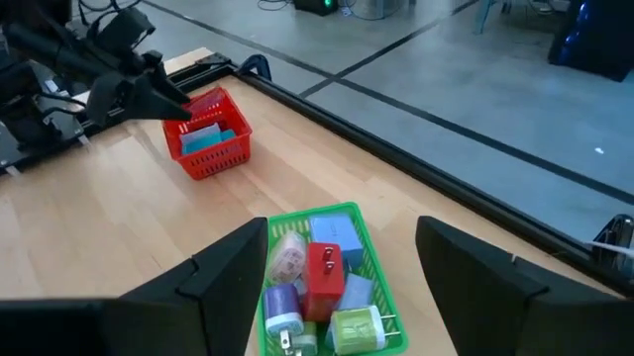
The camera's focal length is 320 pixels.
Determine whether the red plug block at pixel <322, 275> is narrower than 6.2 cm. yep
